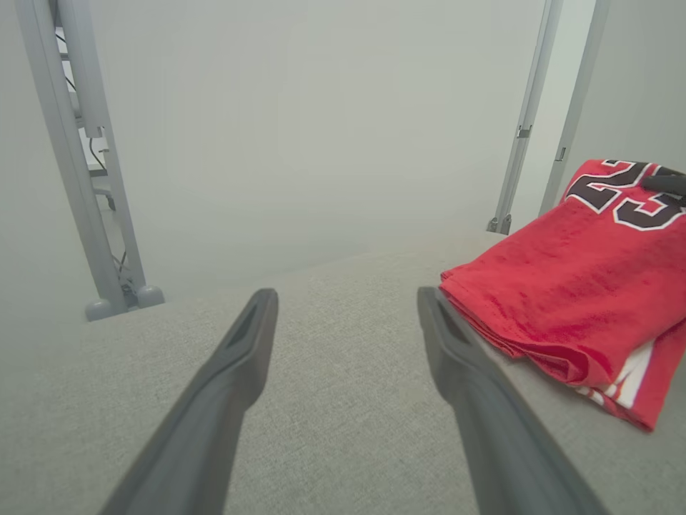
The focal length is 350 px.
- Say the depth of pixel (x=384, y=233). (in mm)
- 857mm.
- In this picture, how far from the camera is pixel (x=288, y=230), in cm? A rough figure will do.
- 72cm.
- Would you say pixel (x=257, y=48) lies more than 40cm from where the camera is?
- Yes.
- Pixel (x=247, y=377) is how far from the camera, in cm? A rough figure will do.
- 8cm.
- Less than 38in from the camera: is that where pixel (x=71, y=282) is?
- Yes.
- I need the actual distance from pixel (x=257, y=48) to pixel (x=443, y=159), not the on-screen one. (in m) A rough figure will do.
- 0.49m.
